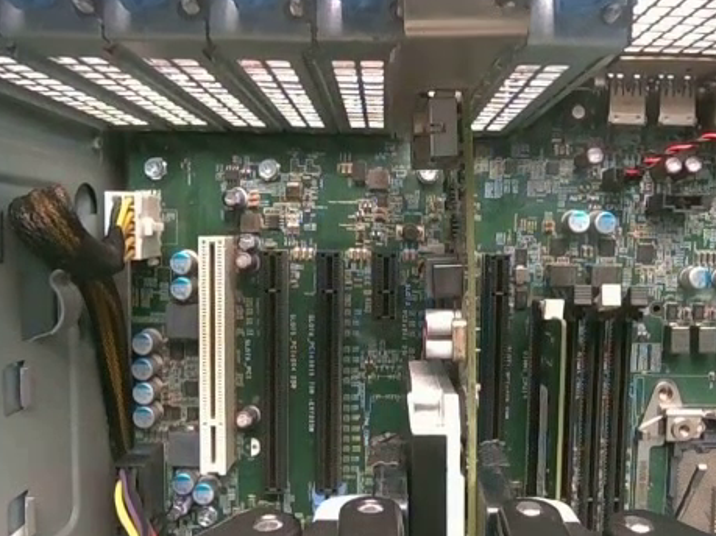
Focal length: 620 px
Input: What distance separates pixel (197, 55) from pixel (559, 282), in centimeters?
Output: 15.0
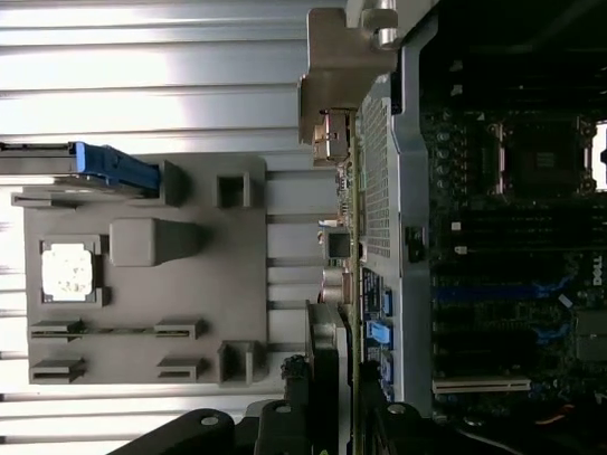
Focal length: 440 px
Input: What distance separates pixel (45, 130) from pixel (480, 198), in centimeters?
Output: 39.8
